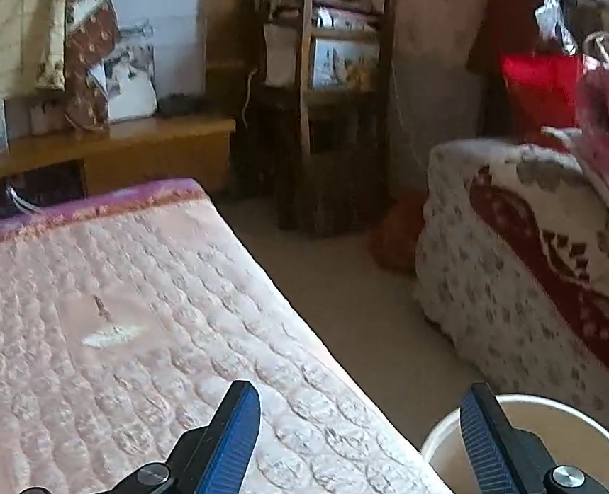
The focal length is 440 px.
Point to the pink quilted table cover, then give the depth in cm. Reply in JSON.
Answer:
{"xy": [47, 364], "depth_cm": 36.4}

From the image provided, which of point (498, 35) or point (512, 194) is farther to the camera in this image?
point (498, 35)

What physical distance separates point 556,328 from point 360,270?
30.02 inches

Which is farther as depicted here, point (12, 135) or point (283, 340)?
point (12, 135)

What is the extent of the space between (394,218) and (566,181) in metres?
0.73

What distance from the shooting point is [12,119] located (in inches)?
51.95

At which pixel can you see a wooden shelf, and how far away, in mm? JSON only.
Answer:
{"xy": [139, 136], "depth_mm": 1356}

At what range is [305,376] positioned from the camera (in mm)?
366

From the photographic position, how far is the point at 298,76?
4.473 ft

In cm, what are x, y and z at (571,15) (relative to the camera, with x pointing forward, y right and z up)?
(118.1, 90.2, 85.8)

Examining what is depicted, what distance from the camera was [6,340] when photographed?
39.0 cm

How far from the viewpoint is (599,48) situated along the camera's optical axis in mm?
1028

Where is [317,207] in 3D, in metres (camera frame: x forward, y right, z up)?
(1.508, 0.045, 0.139)

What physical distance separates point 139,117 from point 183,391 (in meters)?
1.47

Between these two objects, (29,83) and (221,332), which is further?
(29,83)

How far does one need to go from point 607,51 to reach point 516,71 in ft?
1.50

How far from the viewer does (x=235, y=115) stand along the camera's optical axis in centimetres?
175.5

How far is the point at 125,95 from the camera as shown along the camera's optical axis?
151.3cm

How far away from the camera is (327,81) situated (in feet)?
4.73
